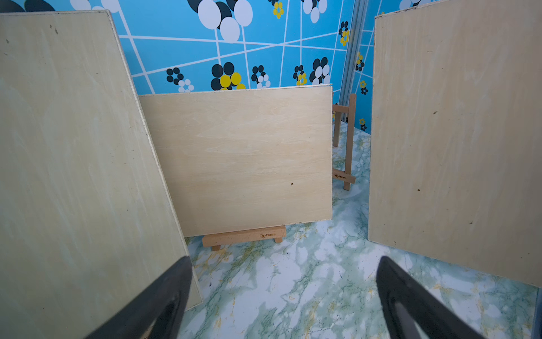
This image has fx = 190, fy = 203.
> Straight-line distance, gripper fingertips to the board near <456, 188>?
39.2 centimeters
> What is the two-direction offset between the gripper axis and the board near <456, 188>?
right 31.1 centimeters, down 10.7 centimeters
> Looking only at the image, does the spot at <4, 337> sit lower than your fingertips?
yes
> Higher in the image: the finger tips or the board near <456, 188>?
the board near <456, 188>
